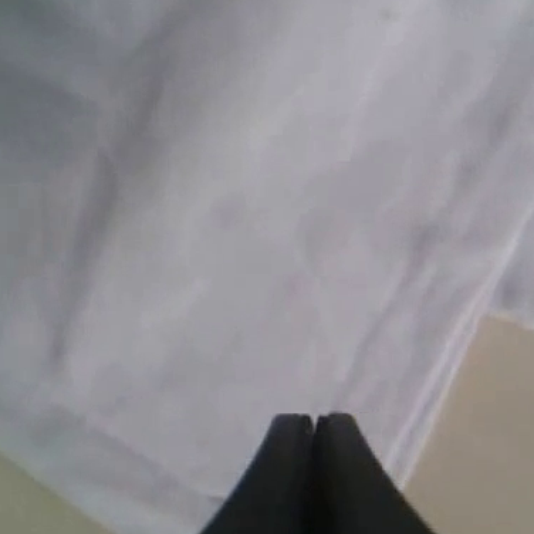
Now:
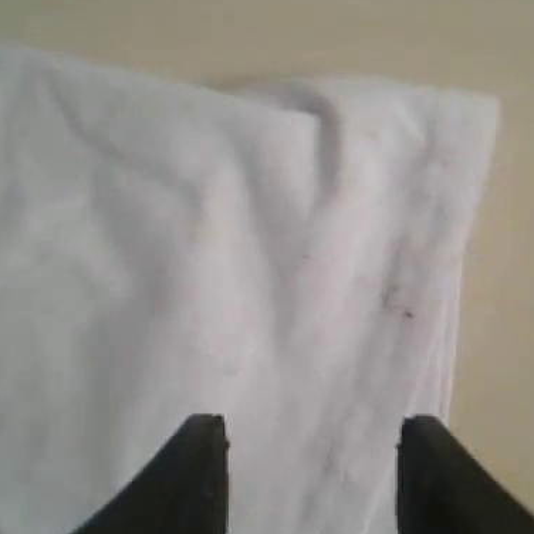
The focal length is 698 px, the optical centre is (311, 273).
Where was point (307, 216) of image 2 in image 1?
[308, 366]
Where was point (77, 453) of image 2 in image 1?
[9, 499]
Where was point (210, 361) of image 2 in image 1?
[159, 471]
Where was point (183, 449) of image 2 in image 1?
on the gripper
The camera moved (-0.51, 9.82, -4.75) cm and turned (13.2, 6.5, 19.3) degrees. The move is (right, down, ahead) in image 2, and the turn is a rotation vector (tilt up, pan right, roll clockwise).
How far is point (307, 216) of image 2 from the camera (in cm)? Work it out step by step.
Same point in image 1: (308, 366)
Lens distortion: small
Without the rotation = (308, 366) rotated by (-13.2, -6.5, -19.3) degrees = (288, 545)
Parallax in y = 545 − 216 = 329 px
Pixels from centre = 545 − 273 = 272 px
Depth = (focal length × move down − pixels from centre × move ahead) ÷ parallax = (698 × 9.82 − 272 × (-4.75)) ÷ 329 = (6854.36 − (-1292)) ÷ 329 = 8146.36 ÷ 329 = 24.8 cm
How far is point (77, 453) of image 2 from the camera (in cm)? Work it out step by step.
Same point in image 1: (9, 499)
Lens distortion: small
Without the rotation = (9, 499) rotated by (-13.2, -6.5, -19.3) degrees = (4, 836)
Parallax in y = 836 − 453 = 383 px
Pixels from centre = 836 − 273 = 563 px
Depth = (focal length × move down − pixels from centre × move ahead) ÷ parallax = (698 × 9.82 − 563 × (-4.75)) ÷ 383 = (6854.36 − (-2674.25)) ÷ 383 = 9528.61 ÷ 383 = 24.9 cm
